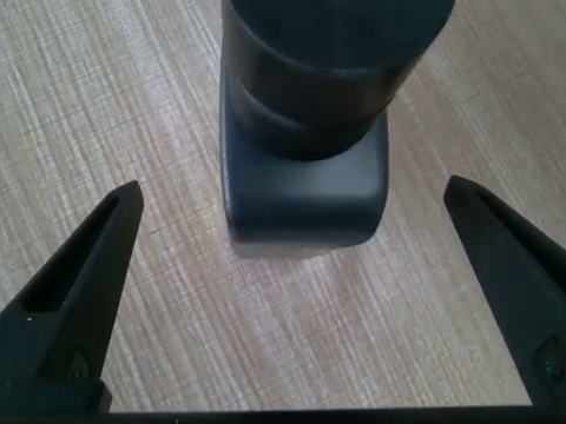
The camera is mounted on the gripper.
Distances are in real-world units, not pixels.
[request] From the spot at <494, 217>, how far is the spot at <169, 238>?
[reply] 131 millimetres
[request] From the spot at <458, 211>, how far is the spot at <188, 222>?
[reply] 114 millimetres
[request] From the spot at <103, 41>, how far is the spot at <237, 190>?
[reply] 149 millimetres
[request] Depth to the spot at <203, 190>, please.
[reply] 181 millimetres
